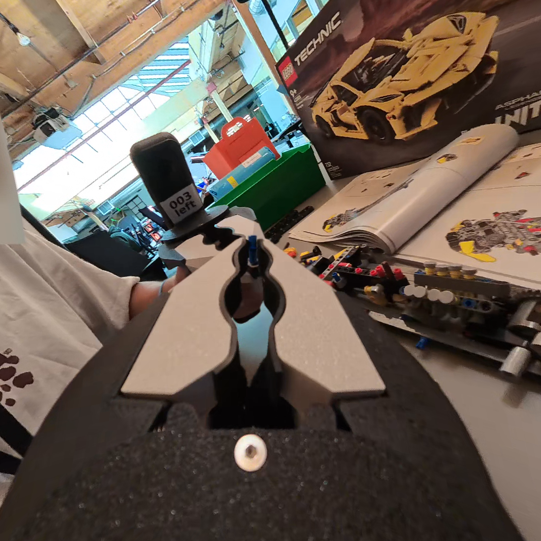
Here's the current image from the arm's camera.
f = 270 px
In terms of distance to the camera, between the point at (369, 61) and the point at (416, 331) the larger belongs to the point at (369, 61).
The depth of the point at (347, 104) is 18.4 inches.
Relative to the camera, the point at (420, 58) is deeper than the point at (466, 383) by 7.5 inches.
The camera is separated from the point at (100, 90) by 163.2 inches.
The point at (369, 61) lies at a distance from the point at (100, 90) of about 213.3 inches.
